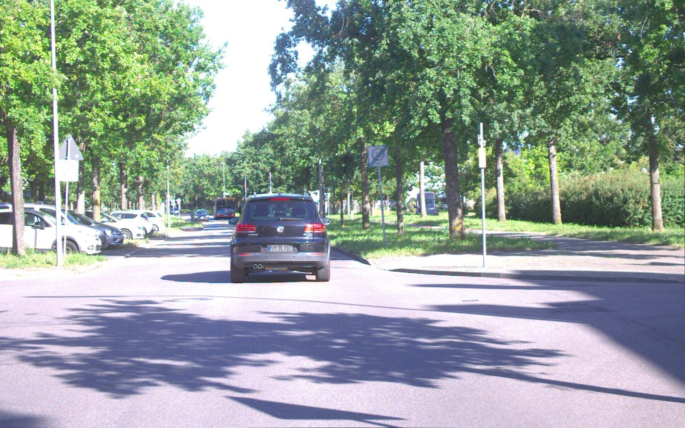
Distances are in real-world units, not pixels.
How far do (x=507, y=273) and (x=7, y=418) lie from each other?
16244 millimetres

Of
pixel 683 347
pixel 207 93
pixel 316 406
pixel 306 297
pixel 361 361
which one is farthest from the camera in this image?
pixel 207 93

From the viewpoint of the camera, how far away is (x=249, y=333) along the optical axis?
1320cm

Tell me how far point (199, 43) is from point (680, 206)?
20.3 metres

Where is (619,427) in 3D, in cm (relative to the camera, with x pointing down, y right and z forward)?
(139, 180, 788)

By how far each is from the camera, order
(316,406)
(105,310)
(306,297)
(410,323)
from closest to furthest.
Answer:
(316,406), (410,323), (105,310), (306,297)

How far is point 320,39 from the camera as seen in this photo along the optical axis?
117 ft

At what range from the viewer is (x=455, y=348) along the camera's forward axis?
11.7 metres

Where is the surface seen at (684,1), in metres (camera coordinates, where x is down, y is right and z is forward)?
(-4.37, 7.27, 25.79)

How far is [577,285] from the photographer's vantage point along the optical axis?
65.7ft

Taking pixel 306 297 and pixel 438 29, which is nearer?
pixel 306 297

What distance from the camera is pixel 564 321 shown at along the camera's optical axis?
45.7ft

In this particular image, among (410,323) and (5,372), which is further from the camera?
(410,323)

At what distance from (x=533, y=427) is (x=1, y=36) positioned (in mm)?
24857

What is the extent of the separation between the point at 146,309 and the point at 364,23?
19793mm

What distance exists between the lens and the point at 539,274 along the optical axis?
2342 cm

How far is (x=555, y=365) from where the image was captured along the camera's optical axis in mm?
10570

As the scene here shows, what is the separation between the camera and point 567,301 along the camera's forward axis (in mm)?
16393

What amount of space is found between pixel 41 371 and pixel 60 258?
22354mm

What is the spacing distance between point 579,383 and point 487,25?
22.1m

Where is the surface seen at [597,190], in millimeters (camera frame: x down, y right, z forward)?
(-880, 12165, 57803)

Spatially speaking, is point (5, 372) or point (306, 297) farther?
point (306, 297)

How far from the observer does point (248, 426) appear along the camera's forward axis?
8.00 meters
